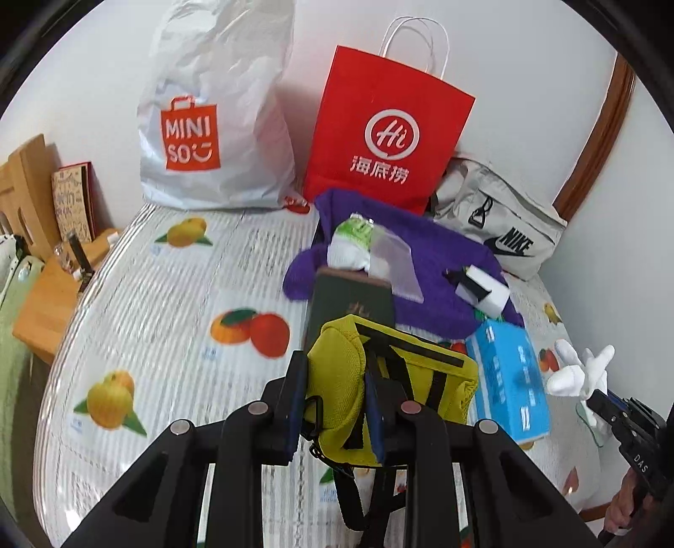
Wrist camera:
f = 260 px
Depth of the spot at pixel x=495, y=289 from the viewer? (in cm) 33.5 centimetres
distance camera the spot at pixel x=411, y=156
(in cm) 36.0 centimetres
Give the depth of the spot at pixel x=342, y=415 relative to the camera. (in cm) 10.0 centimetres
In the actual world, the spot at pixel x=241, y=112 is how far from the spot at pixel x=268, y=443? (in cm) 30.6 centimetres
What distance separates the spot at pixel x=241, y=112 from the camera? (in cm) 22.6 centimetres
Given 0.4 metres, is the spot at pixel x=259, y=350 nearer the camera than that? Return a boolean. true
